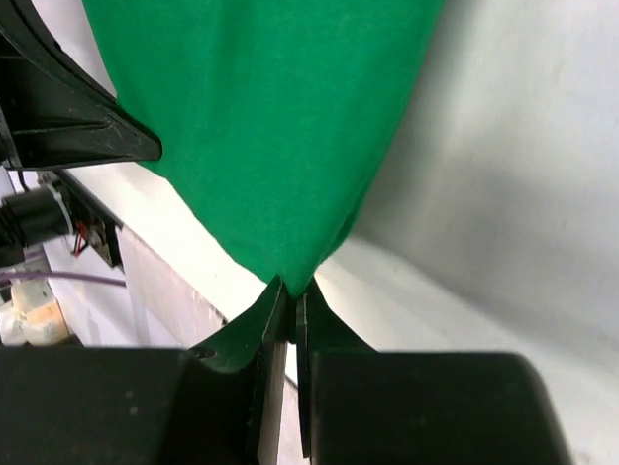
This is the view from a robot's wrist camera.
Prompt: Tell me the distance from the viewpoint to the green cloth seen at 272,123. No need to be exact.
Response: 17 cm

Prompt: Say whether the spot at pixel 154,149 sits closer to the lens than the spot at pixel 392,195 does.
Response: no

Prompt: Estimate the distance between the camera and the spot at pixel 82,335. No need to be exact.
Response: 81 cm

